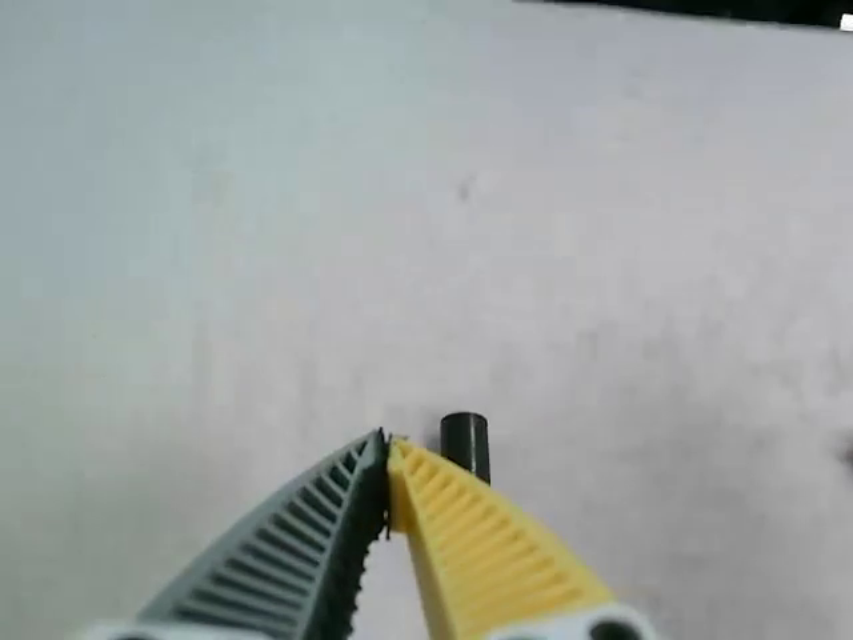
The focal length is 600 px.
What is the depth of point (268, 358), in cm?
26.0
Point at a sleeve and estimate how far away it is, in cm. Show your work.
Position in the image: (465, 444)
Opposite edges: (440, 448), (488, 448)
Size in pixels = 488 − 440 = 48 px
Real size ≈ 1.8 cm
Distance from the camera = focal length × real size / size in pixels = 600 × 1.8 / 48 = 22.5 cm
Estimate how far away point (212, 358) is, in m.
0.260
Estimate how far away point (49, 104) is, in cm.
36.6
